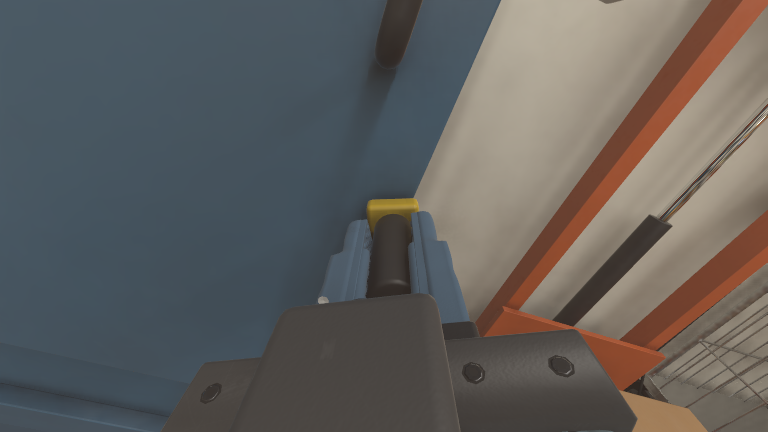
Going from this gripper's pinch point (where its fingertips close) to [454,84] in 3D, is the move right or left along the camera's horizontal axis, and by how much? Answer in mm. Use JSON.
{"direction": "right", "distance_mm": 30}

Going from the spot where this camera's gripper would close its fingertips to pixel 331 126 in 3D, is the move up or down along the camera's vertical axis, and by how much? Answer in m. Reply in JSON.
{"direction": "up", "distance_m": 0.060}

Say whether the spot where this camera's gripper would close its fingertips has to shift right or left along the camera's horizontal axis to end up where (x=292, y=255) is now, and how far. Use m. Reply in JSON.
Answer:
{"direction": "left", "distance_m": 0.068}

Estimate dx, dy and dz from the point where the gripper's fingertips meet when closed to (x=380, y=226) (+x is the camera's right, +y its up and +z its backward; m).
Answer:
(-0.007, 0.006, 0.005)

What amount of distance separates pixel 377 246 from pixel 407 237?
0.65 inches

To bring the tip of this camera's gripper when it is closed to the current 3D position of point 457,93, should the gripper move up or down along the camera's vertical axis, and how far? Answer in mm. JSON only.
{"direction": "up", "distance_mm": 74}

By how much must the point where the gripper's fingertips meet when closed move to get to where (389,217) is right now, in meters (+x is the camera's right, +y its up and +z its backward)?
(-0.002, 0.011, 0.001)

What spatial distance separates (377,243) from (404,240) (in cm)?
1.3

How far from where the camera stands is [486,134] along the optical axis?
80.9 centimetres

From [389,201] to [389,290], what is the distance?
0.06 m

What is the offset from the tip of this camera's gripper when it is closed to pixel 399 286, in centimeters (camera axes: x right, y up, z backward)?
(0.1, -1.6, 4.5)

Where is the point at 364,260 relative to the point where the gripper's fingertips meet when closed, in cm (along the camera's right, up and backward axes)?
(-1.3, -0.7, 3.6)

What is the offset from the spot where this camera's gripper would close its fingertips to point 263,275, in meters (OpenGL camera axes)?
(-0.092, -0.031, -0.050)

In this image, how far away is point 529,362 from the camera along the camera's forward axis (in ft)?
0.20

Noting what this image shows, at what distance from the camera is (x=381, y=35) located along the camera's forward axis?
10.4cm

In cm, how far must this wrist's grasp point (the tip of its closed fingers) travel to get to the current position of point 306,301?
10.3

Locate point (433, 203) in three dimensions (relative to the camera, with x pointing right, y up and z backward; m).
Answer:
(0.158, 0.040, -0.917)

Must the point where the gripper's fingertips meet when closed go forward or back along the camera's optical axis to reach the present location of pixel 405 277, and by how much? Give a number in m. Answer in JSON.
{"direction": "back", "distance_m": 0.042}

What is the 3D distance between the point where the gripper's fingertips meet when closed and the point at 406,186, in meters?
0.03

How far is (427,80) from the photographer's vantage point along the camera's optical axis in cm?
14.3
